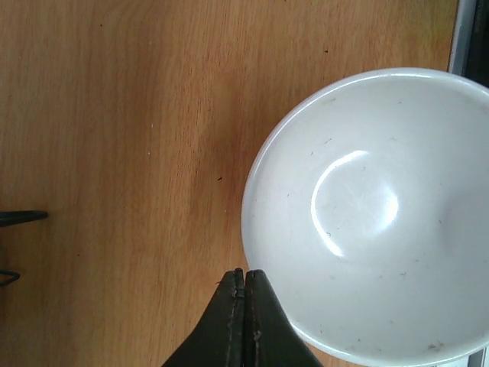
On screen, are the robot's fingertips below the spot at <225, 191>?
Yes.
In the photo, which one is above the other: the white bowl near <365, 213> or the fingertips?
The white bowl near <365, 213>.
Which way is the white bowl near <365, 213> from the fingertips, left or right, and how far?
Right by 67 mm.
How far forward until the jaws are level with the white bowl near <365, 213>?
~71 mm.
